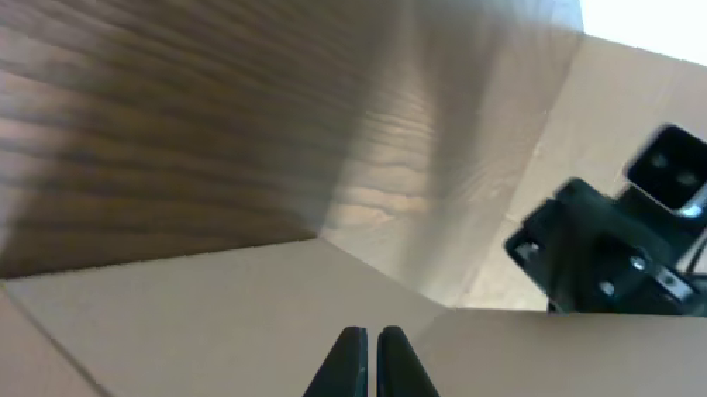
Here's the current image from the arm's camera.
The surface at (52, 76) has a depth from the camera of 5 inches.
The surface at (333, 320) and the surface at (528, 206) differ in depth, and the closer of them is the surface at (333, 320).
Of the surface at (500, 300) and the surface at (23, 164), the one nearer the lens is the surface at (23, 164).
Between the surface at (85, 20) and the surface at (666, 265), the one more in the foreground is the surface at (85, 20).
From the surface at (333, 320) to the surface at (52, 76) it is 5 inches.
